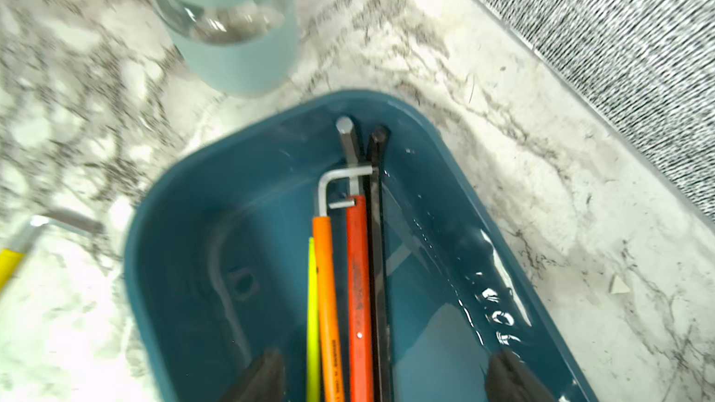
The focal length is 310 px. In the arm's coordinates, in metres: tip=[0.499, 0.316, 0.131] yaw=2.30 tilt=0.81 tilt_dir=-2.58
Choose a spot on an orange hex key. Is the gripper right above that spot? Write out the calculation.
Orange hex key: at (331, 334)
Going straight down, the gripper lands at: (360, 343)
Offset right in the image ≈ -0.018 m
Offset up in the image ≈ 0.005 m
Image right, in the arm's axes = (cos(yaw), sin(yaw)) = (cos(2.30), sin(2.30)) = (-0.666, 0.746)
Image up, in the arm's axes = (-sin(yaw), cos(yaw)) = (-0.746, -0.666)
Move = offset right · image right + offset up · image up = -0.018 · (-0.666, 0.746) + 0.005 · (-0.746, -0.666) = (0.008, -0.017) m
Target = tip + move = (0.499, 0.316) + (0.008, -0.017) = (0.507, 0.299) m
Length of the move = √(0.008² + (-0.017)²) = 0.019 m
Lined up (within 0.02 m)? 0.019 < 0.02, so yes
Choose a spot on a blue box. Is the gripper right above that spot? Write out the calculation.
Blue box: at (178, 223)
Going straight down, the gripper lands at: (360, 343)
Offset right in the image ≈ -0.103 m
Offset up in the image ≈ 0.059 m
Image right, in the arm's axes = (cos(yaw), sin(yaw)) = (cos(2.30), sin(2.30)) = (-0.666, 0.746)
Image up, in the arm's axes = (-sin(yaw), cos(yaw)) = (-0.746, -0.666)
Move = offset right · image right + offset up · image up = -0.103 · (-0.666, 0.746) + 0.059 · (-0.746, -0.666) = (0.025, -0.116) m
Target = tip + move = (0.499, 0.316) + (0.025, -0.116) = (0.524, 0.200) m
Length of the move = √(0.025² + (-0.116)²) = 0.119 m
Lined up (within 0.02 m)? 0.119 ≥ 0.02, so no
